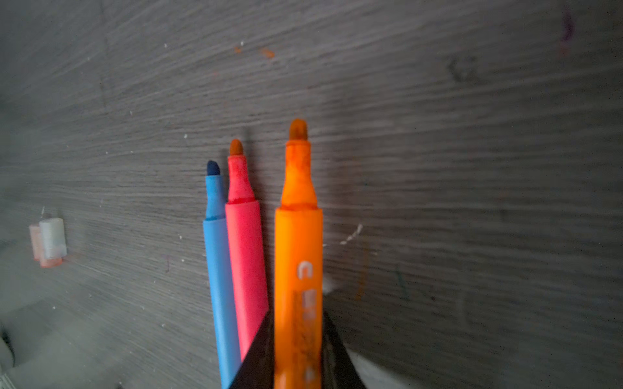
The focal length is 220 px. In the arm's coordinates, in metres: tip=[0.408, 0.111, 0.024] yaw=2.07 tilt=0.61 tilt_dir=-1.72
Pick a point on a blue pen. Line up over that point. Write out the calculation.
Blue pen: at (215, 224)
Where the gripper would land: (304, 310)
Offset right in the picture ≈ -0.039 m
Offset up in the picture ≈ 0.036 m
Picture right, in the arm's axes = (cos(yaw), sin(yaw)) = (cos(2.07), sin(2.07)) = (-0.479, 0.878)
Picture up, in the arm's axes = (-sin(yaw), cos(yaw)) = (-0.878, -0.479)
Move = offset right × picture right + offset up × picture up = -0.039 × (-0.479, 0.878) + 0.036 × (-0.878, -0.479) = (-0.013, -0.051) m
New position = tip + move = (0.408, 0.111) + (-0.013, -0.051) = (0.395, 0.060) m
Length of the move = √((-0.013)² + (-0.051)²) = 0.053 m
Lined up before moving (within 0.02 m)? 0.053 ≥ 0.02, so no
